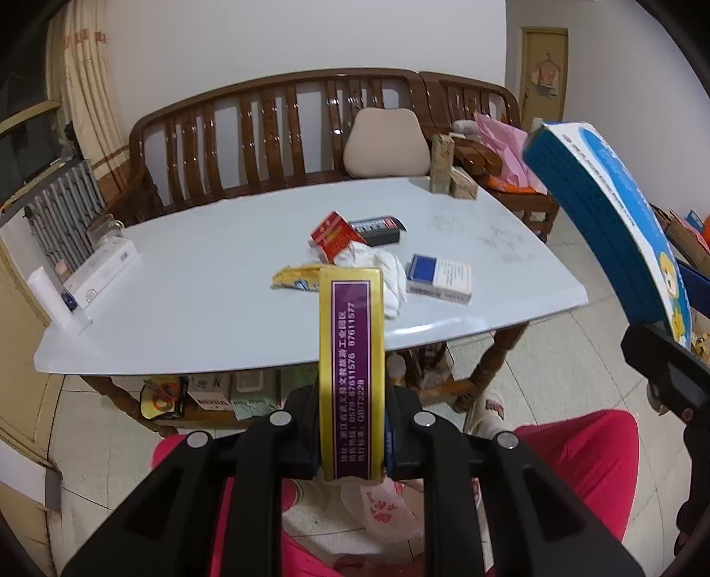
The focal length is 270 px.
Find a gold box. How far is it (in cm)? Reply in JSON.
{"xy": [352, 377], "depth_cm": 7.3}
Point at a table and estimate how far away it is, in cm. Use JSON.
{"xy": [187, 288], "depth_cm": 36.7}
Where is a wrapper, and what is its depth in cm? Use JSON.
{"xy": [296, 278], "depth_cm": 34.1}
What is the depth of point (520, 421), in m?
0.661
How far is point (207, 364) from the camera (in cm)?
27.9
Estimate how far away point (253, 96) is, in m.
1.058
